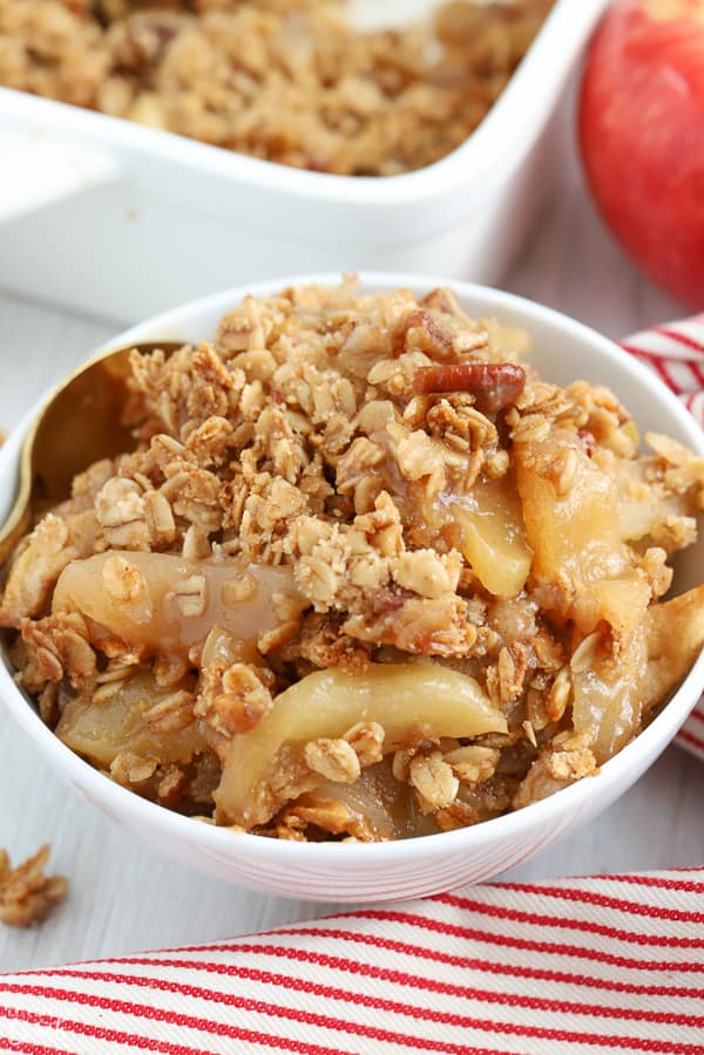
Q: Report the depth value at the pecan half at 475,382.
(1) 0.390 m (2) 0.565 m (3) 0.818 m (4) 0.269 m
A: (1)
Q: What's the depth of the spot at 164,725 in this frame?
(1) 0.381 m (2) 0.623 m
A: (1)
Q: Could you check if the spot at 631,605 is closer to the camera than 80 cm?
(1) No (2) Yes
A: (2)
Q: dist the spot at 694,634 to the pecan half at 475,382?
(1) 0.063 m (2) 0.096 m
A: (1)
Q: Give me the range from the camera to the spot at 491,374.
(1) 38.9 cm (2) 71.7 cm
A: (1)
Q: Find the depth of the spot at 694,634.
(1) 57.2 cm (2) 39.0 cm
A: (2)
